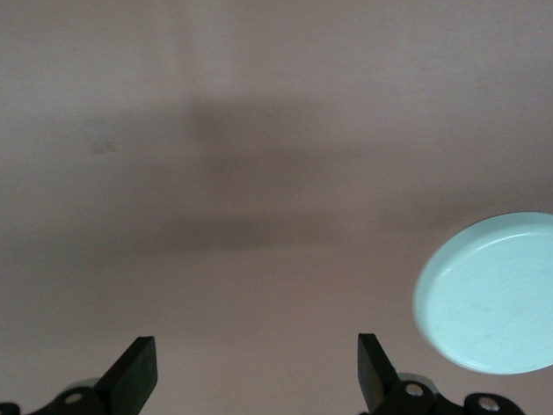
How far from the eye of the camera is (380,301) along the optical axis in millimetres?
348

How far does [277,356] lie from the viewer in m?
0.382

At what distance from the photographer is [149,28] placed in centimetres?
27.7

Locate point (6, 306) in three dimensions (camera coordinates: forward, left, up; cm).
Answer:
(38.7, 30.8, -11.3)

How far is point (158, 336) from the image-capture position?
15.18 inches

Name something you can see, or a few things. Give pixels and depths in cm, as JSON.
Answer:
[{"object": "green plate", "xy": [492, 297], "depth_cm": 31.9}]

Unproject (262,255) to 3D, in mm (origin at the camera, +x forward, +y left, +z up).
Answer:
(340, 14, -48)

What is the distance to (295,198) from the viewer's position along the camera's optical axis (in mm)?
317

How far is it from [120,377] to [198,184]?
219mm

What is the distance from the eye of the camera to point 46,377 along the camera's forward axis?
422 mm

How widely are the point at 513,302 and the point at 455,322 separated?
2.21 inches

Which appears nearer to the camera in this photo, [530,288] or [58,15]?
[58,15]

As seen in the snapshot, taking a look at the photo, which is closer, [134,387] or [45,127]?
[134,387]

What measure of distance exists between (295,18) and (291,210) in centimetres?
16.1

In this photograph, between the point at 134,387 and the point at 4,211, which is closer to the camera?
the point at 134,387

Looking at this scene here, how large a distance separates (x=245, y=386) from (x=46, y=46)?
1.310 feet

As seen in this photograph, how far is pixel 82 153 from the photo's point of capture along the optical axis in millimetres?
318

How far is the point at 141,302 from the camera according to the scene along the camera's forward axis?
14.60 inches
